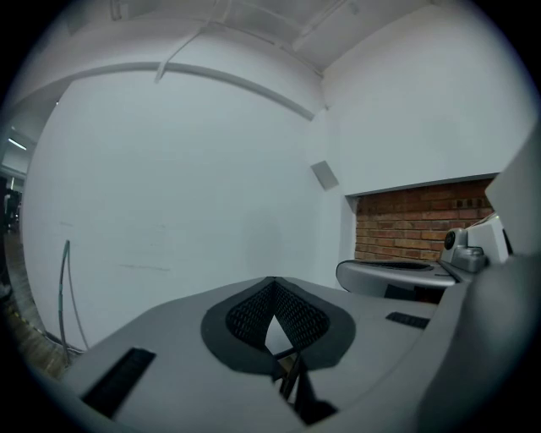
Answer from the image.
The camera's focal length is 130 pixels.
### Which is further into the scene, the spot at pixel column 347, row 134 or the spot at pixel column 179, row 219?
the spot at pixel column 347, row 134

### From the camera, how far is the spot at pixel column 295, row 101? Roughly is fine.
81 centimetres

### Let me check the distance from the spot at pixel column 347, row 134 to the spot at pixel column 376, row 213. Roughly is fine.
66 centimetres

